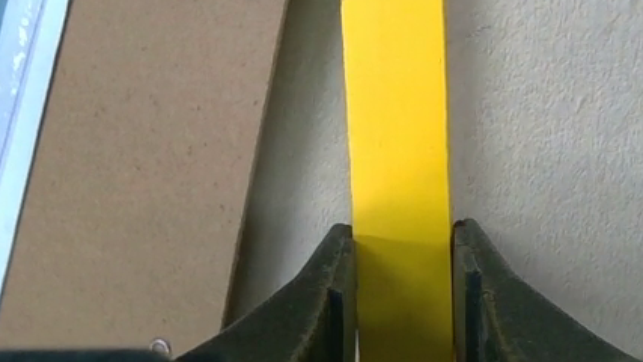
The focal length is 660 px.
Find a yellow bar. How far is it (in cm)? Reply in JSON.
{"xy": [381, 121], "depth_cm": 12.9}
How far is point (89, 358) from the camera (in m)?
0.034
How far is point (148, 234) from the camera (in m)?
0.155
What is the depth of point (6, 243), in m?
0.158
